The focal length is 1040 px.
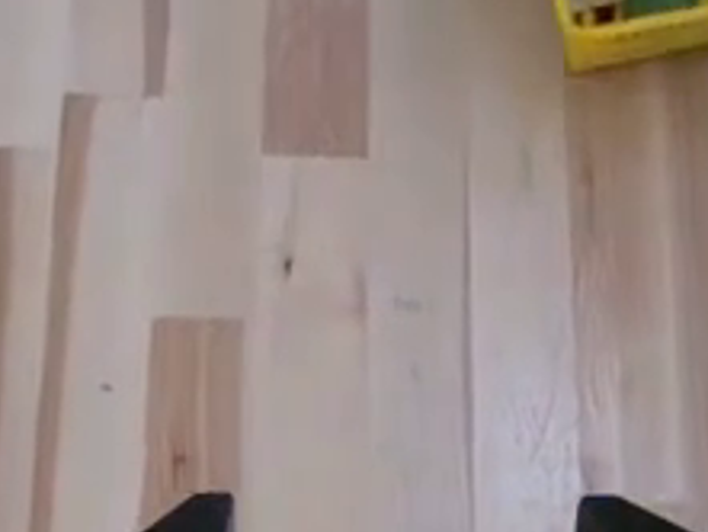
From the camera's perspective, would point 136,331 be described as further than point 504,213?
No

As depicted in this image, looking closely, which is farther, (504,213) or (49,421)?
(504,213)

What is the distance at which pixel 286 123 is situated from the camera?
0.462 metres

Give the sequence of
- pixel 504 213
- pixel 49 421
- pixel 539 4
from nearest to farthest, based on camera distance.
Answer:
pixel 49 421, pixel 504 213, pixel 539 4

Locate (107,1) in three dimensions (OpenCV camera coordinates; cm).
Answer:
(-11.1, -11.8, 47.3)

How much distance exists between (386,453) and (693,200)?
17.7 cm

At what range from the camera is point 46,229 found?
1.436 ft

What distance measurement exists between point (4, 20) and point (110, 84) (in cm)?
5.7

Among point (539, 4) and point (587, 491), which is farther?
point (539, 4)

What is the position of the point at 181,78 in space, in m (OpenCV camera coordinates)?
(-0.077, -0.082, 0.464)

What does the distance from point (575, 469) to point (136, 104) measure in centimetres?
24.4

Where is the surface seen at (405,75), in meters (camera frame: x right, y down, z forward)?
(0.022, -0.084, 0.473)

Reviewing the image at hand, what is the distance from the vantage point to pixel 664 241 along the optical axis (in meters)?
0.459

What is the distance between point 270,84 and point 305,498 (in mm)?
182

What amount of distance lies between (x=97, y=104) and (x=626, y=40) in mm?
228

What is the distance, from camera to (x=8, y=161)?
445 millimetres

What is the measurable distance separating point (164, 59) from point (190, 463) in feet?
0.590

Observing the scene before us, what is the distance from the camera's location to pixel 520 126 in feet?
1.543

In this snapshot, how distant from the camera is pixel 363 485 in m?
0.415

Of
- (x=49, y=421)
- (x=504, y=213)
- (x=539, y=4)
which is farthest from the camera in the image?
(x=539, y=4)

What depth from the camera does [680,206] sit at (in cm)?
46.4

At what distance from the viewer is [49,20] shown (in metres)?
0.468

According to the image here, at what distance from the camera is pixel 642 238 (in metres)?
0.458
